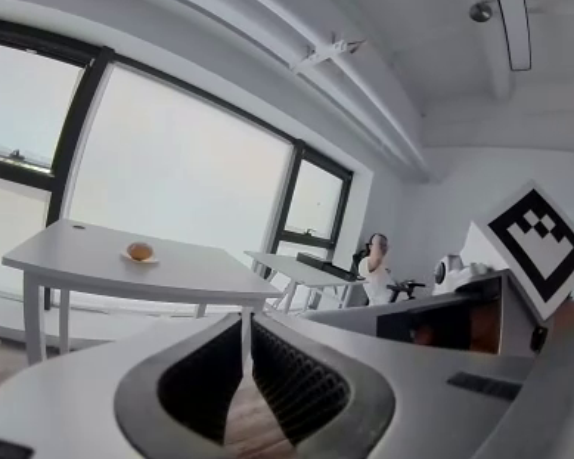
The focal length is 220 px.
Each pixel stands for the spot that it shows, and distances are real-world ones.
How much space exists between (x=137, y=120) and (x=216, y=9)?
0.837 metres

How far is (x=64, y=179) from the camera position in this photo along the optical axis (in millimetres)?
865

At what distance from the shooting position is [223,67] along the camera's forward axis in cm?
109.2

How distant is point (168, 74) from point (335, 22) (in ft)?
4.977

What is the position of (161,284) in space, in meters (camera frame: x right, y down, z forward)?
(-0.358, 0.168, 0.581)

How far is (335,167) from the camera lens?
91.20 inches

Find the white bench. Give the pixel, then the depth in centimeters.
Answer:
(196, 275), 75.4 centimeters

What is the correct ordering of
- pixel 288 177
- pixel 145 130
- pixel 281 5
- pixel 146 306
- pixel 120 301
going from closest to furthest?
1. pixel 281 5
2. pixel 145 130
3. pixel 120 301
4. pixel 146 306
5. pixel 288 177

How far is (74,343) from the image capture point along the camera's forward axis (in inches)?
34.12

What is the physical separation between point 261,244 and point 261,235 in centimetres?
8.2

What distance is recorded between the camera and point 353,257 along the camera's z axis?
2.325 meters

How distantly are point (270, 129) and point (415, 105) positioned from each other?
2426 millimetres

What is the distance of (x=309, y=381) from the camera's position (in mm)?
72

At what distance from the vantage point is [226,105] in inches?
56.57

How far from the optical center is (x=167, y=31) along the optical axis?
82.6 centimetres

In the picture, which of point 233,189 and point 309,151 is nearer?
point 233,189

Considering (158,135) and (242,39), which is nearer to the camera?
(242,39)

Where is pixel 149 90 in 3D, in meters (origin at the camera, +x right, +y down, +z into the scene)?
(-0.891, -0.916, 1.124)
